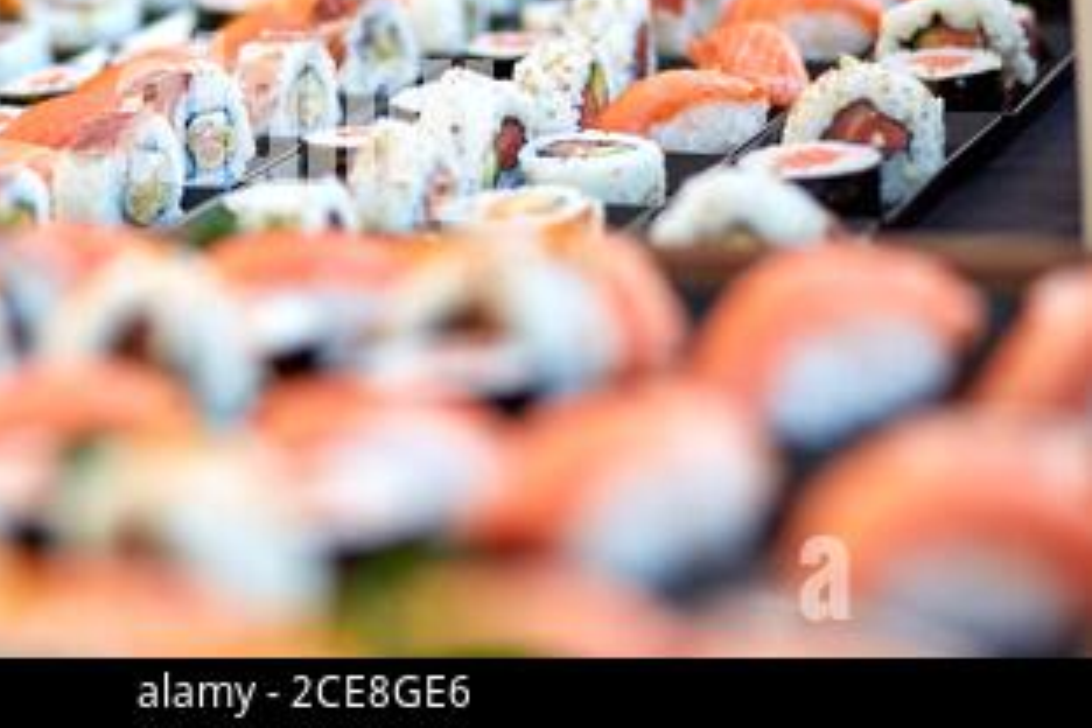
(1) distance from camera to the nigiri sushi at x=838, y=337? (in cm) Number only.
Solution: 80.4
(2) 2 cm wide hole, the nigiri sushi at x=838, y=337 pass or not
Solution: no
